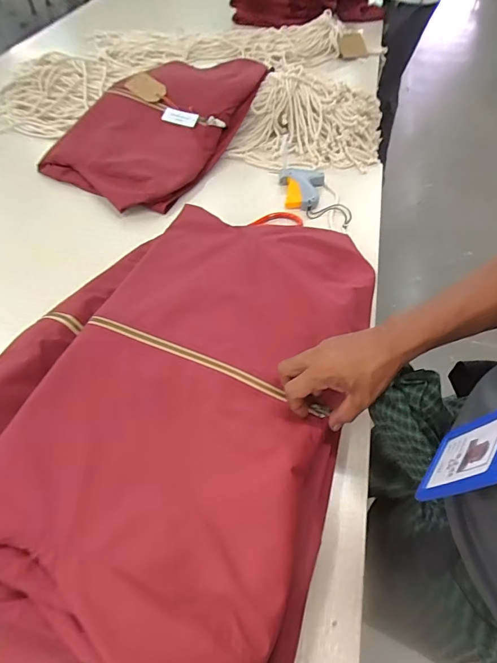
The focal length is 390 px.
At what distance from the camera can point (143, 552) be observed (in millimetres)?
346

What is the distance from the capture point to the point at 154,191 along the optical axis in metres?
0.78

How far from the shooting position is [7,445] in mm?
397

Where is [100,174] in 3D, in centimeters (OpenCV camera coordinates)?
(-30.4, -32.2, 79.1)

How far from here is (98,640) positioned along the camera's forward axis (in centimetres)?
31.2

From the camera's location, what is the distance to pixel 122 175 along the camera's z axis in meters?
0.79

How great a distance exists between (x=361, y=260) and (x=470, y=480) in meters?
0.39

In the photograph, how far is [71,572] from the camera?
33.8 cm

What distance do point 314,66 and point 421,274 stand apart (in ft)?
3.19

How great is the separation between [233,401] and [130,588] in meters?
0.20

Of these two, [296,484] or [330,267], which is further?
[330,267]

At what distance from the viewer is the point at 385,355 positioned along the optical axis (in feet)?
1.26

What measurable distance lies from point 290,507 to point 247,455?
0.214ft

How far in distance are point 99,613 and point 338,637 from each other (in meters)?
0.23

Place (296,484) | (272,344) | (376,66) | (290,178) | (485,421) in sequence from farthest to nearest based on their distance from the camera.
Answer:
(376,66) > (290,178) > (272,344) > (296,484) > (485,421)

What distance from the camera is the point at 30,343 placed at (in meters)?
0.50

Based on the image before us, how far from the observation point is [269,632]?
1.071ft

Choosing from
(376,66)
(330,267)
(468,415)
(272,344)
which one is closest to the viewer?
(468,415)

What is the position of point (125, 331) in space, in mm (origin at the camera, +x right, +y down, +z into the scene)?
(-157, 0, 492)

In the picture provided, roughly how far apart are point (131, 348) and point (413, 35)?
68.92 inches

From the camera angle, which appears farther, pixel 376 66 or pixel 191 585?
pixel 376 66

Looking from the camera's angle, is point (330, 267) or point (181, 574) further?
point (330, 267)

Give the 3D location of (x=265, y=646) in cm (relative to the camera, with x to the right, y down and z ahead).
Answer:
(1.4, 26.1, 32.0)
